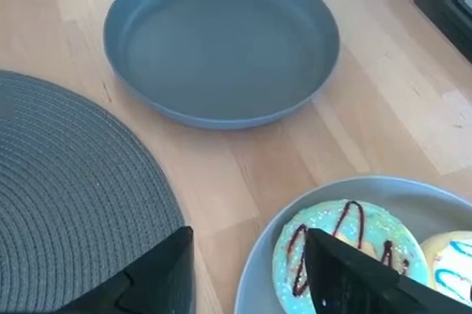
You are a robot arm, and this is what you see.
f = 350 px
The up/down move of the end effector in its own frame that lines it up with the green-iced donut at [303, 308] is 6.6 cm down.
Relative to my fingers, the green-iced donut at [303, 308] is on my right.
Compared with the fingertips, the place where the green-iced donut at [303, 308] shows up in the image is lower.
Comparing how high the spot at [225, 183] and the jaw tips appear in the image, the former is higher.
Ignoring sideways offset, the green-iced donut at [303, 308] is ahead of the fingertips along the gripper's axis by 5.5 cm.
